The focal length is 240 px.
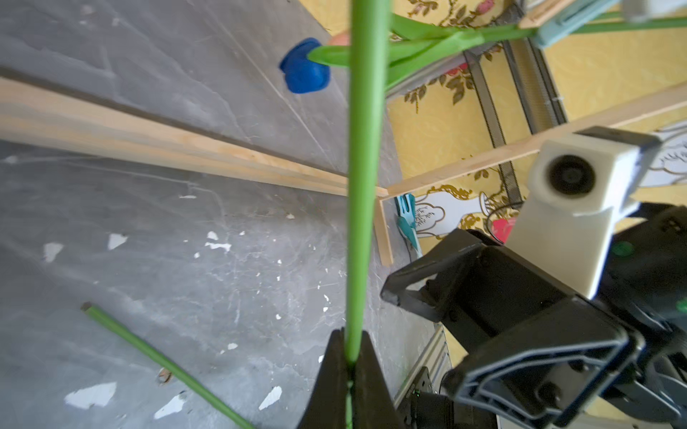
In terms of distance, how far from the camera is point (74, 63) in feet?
0.562

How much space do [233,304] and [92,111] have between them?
0.549ft

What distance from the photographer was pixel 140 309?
0.170m

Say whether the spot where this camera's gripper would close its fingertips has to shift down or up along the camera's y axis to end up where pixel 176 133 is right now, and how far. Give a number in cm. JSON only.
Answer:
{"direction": "up", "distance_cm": 10.1}

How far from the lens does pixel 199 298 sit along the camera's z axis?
0.202m

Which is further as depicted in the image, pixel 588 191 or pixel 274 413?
pixel 274 413

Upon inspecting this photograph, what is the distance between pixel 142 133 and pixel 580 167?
0.259 metres

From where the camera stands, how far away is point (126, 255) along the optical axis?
17.0cm

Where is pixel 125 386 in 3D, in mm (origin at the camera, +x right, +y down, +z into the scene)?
(-143, 109, 155)

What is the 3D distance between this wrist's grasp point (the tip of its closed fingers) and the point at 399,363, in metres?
0.448

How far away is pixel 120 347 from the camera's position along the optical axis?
6.19 inches

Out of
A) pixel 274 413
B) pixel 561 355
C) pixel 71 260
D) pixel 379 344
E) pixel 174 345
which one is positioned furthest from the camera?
pixel 379 344

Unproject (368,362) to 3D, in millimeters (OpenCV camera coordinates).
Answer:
(7, 45, 75)

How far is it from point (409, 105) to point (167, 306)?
830 mm

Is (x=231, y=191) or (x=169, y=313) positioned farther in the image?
(x=231, y=191)

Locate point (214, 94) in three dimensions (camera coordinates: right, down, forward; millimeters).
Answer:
(-142, -115, 261)

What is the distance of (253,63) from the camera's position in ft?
1.060

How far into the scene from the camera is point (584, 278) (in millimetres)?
126

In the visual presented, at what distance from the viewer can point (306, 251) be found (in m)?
0.322

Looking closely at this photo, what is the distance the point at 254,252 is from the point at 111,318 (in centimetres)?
11.7

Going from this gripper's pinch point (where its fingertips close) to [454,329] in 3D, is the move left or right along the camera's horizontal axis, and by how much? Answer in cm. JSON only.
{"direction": "right", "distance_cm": 8.1}

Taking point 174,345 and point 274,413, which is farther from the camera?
point 274,413

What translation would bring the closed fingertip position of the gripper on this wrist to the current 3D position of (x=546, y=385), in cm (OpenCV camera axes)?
(10.1, 3.3, 2.5)

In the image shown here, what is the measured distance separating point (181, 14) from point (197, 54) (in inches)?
1.59

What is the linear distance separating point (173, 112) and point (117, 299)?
15.2 cm

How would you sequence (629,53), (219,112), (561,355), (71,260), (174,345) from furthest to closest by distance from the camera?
1. (629,53)
2. (219,112)
3. (174,345)
4. (71,260)
5. (561,355)

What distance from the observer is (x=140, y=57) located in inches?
8.19
